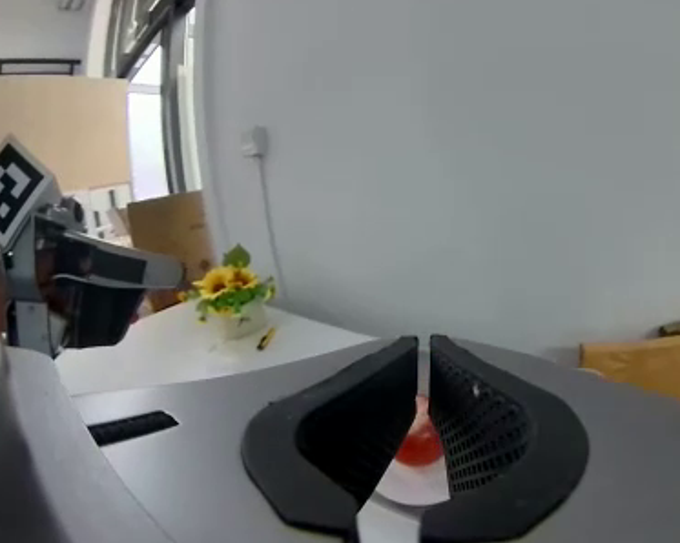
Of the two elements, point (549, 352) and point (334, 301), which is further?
point (334, 301)

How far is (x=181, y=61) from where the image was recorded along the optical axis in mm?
1548

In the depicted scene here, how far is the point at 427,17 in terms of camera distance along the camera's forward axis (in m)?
0.392

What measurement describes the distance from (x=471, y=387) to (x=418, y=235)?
0.550m

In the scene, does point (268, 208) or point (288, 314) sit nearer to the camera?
point (288, 314)

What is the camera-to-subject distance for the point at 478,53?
14.49 inches

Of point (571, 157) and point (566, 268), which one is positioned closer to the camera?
point (571, 157)

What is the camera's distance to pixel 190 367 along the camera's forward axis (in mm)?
630

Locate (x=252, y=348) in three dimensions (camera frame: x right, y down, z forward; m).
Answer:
(-0.204, 0.180, 0.664)

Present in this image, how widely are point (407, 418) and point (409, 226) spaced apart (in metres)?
0.543

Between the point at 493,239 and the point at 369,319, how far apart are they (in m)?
0.420

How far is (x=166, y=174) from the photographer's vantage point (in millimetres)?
1810

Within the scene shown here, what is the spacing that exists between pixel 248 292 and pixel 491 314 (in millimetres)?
564

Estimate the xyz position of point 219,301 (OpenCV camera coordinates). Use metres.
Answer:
(-0.281, 0.075, 0.667)

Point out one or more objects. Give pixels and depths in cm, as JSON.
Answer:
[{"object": "apple", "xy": [416, 445], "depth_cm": 30.2}]

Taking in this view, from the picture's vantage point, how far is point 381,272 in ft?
2.309

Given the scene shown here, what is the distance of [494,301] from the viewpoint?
0.549 meters

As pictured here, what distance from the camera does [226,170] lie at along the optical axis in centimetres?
96.5
